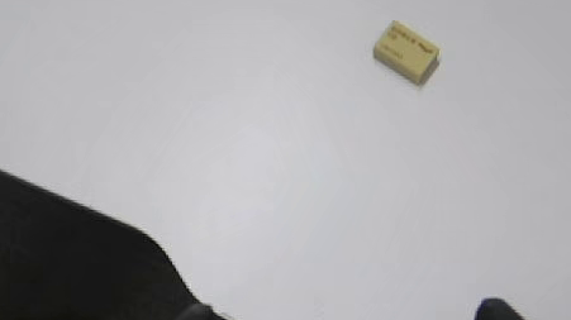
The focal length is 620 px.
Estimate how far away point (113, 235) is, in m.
1.03
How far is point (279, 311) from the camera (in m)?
0.32
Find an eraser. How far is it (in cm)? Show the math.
Location: (400, 47)
Edges: (382, 36), (434, 70)
Apparent span = √((434 − 382)² + (70 − 36)²) = 62 px
Real span ≈ 3.5 cm
Depth = focal length × real span ÷ apparent span = 620 × 3.5 ÷ 62 = 35.0 cm
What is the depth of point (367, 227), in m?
0.33
